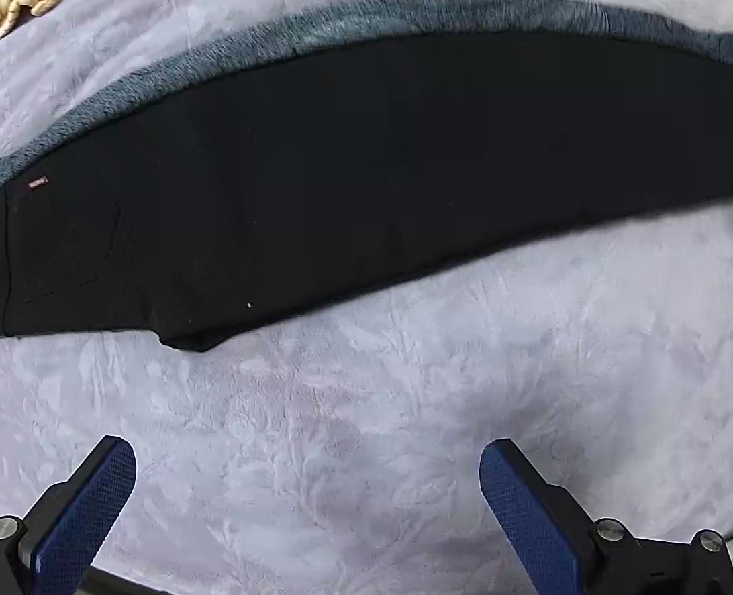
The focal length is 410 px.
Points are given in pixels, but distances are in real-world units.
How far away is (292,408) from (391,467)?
70 millimetres

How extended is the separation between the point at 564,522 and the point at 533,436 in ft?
0.557

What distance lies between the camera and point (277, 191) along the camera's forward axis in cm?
23.9

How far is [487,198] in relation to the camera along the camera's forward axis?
0.231 metres

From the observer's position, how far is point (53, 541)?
2.12 inches

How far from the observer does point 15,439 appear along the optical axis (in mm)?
286

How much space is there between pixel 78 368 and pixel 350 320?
0.742 ft

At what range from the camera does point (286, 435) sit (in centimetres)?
24.4

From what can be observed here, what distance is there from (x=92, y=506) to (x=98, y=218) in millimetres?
267

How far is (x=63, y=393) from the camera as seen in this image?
275 mm

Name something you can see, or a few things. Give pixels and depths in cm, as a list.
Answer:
- pants (369, 179): 23.4 cm
- bed (369, 434): 23.8 cm

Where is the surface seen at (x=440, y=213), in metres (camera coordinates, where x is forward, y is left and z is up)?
(0.229, -0.043, 0.047)

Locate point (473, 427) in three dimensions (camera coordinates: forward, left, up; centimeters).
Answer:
(23.2, -6.5, -7.5)

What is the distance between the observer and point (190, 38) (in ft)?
0.844

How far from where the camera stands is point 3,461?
0.947ft
